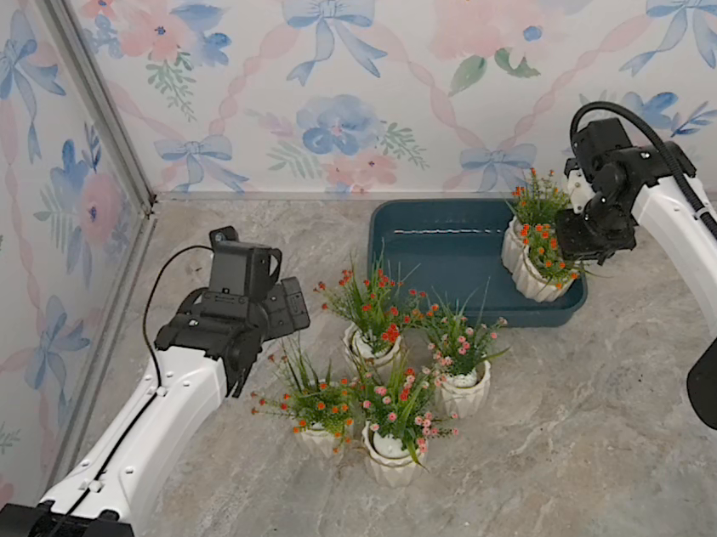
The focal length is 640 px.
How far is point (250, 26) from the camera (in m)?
1.000
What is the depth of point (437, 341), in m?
0.877
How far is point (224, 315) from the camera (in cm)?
65.2
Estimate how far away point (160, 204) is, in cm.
125.2
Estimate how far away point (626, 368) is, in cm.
100.2
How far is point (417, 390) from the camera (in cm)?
78.5
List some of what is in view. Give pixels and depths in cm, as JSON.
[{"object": "teal plastic storage box", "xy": [447, 251], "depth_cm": 115.3}]
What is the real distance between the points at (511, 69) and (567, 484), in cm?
65.8
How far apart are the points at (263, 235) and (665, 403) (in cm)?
74.3
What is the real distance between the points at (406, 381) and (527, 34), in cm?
59.2
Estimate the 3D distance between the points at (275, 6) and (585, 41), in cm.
49.0
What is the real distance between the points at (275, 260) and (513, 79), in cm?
58.3
